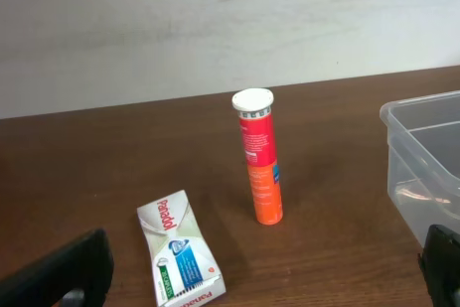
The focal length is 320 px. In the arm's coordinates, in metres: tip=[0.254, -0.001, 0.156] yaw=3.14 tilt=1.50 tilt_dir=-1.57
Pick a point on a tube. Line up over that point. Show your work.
Tube: pixel (261, 157)
Going straight down, the gripper lands: below the picture
Error right in the picture: about -0.015 m
Error up in the picture: about 0.169 m
Picture right, in the arm's axes = (cos(yaw), sin(yaw)) = (cos(3.14), sin(3.14)) = (-1.000, 0.002)
Picture up, in the arm's axes = (-sin(yaw), cos(yaw)) = (-0.002, -1.000)
Move = error right * picture right + error up * picture up = -0.015 * (-1.000, 0.002) + 0.169 * (-0.002, -1.000) = (0.015, -0.169) m
New position = tip + move = (0.254, -0.001) + (0.015, -0.169) = (0.269, -0.170) m
Distance to move = sqrt(0.015^2 + (-0.169)^2) = 0.170 m
Lined up before the move (within 0.02 m)? 0.170 >= 0.02, so no
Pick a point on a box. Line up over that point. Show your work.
Box: pixel (179, 250)
Going straight down, the gripper lands: below the picture
Error right in the picture: about -0.088 m
Error up in the picture: about 0.115 m
Picture right, in the arm's axes = (cos(yaw), sin(yaw)) = (cos(3.14), sin(3.14)) = (-1.000, 0.002)
Picture up, in the arm's axes = (-sin(yaw), cos(yaw)) = (-0.002, -1.000)
Move = error right * picture right + error up * picture up = -0.088 * (-1.000, 0.002) + 0.115 * (-0.002, -1.000) = (0.088, -0.115) m
New position = tip + move = (0.254, -0.001) + (0.088, -0.115) = (0.342, -0.116) m
Distance to move = sqrt(0.088^2 + (-0.115)^2) = 0.145 m
Lined up before the move (within 0.02 m)? 0.145 >= 0.02, so no
